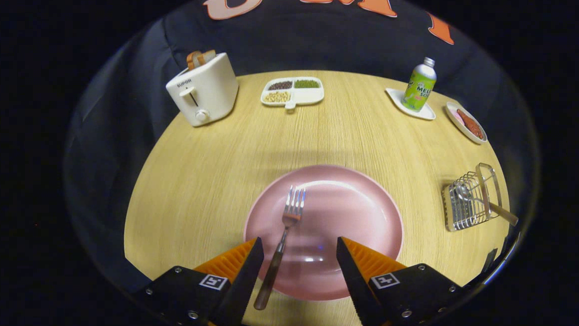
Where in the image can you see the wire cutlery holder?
(468, 200)

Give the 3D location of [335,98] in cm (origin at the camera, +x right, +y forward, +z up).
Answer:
(11.6, 38.4, 19.4)

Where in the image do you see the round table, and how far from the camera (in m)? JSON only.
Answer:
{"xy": [216, 159], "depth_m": 0.309}

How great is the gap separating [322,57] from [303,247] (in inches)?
29.14

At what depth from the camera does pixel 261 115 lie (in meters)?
0.371

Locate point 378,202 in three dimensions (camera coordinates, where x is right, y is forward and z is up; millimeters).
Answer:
(126, 199, -62)

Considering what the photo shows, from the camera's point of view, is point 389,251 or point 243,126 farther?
point 243,126

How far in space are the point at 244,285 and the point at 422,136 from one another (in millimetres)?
426

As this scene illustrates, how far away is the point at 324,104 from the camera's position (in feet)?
1.218

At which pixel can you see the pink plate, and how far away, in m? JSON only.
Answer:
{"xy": [356, 208], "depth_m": 0.208}

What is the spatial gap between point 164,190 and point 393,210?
0.438 meters

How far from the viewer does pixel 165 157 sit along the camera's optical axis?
0.349 metres

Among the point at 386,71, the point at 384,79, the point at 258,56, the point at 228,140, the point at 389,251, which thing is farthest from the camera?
the point at 258,56

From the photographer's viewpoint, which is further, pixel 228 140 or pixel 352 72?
pixel 352 72

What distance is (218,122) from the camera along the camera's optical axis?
15.06 inches

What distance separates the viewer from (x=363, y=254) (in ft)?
0.314

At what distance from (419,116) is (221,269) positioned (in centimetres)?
50.3

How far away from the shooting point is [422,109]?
1.089ft

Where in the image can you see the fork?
[283,238]

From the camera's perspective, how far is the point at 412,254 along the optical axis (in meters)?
0.152

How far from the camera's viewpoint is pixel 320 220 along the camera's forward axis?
20.7 centimetres
